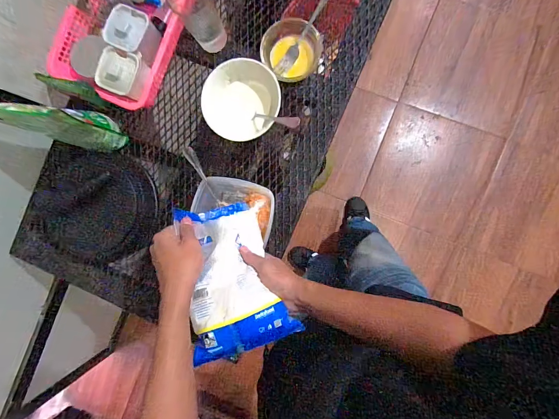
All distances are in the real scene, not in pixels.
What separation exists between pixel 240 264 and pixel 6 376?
2.953 ft

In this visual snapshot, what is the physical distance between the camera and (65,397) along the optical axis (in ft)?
5.111

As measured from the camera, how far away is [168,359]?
1.187 ft

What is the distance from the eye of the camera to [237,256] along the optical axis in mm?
493

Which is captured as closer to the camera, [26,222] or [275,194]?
[275,194]

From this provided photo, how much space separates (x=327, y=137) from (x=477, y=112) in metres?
1.037

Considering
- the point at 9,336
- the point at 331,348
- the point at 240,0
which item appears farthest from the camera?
the point at 9,336

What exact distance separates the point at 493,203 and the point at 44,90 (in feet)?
5.263

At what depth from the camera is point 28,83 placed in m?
0.631

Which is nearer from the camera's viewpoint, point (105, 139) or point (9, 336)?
point (105, 139)

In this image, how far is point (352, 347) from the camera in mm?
387

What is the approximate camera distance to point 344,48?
0.622 m

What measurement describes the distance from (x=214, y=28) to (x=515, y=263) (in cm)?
146.2

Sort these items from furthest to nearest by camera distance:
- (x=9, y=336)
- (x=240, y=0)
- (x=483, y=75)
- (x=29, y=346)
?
(x=483, y=75) > (x=29, y=346) > (x=9, y=336) > (x=240, y=0)

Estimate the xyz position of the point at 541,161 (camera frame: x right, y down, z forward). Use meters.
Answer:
(1.120, -0.204, 1.286)

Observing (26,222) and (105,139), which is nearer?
(105,139)

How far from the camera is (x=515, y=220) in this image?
1.300 m

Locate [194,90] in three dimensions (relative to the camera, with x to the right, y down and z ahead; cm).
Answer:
(-19.0, -26.5, 67.3)

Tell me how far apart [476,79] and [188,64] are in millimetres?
1245

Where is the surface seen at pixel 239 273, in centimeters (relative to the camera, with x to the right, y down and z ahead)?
(-6.2, 10.0, 47.2)

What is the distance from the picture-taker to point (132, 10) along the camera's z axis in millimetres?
597

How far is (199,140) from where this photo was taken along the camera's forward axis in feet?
2.228

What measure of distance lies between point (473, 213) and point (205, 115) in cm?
126.3
